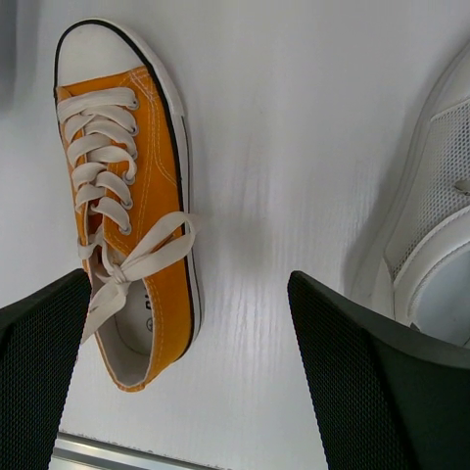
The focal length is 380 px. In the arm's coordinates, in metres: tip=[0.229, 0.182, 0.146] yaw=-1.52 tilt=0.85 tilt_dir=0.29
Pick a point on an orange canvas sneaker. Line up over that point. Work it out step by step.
Orange canvas sneaker: at (117, 97)
Spot straight below the gripper: (238, 249)
Error right in the picture ~ -0.070 m
Error up in the picture ~ 0.099 m
Picture right, in the arm's axes = (cos(yaw), sin(yaw)) = (cos(-1.52), sin(-1.52)) = (0.051, -0.999)
Picture up, in the arm's axes = (-sin(yaw), cos(yaw)) = (0.999, 0.051)
Move = error right * picture right + error up * picture up = -0.070 * (0.051, -0.999) + 0.099 * (0.999, 0.051) = (0.095, 0.075) m
New position = tip + move = (0.229, 0.182) + (0.095, 0.075) = (0.324, 0.257) m
Distance to move = sqrt(0.095**2 + 0.075**2) = 0.121 m
Lined up before the move (within 0.02 m)? 0.121 >= 0.02, so no
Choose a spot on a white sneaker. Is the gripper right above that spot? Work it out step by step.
White sneaker: at (430, 274)
Spot straight below the gripper: (238, 249)
Error right in the picture ~ 0.106 m
Error up in the picture ~ -0.003 m
Picture right, in the arm's axes = (cos(yaw), sin(yaw)) = (cos(-1.52), sin(-1.52)) = (0.051, -0.999)
Picture up, in the arm's axes = (-sin(yaw), cos(yaw)) = (0.999, 0.051)
Move = error right * picture right + error up * picture up = 0.106 * (0.051, -0.999) + (-0.003) * (0.999, 0.051) = (0.002, -0.106) m
New position = tip + move = (0.229, 0.182) + (0.002, -0.106) = (0.231, 0.076) m
Distance to move = sqrt(0.002**2 + (-0.106)**2) = 0.106 m
Lined up (within 0.02 m)? 0.106 >= 0.02, so no
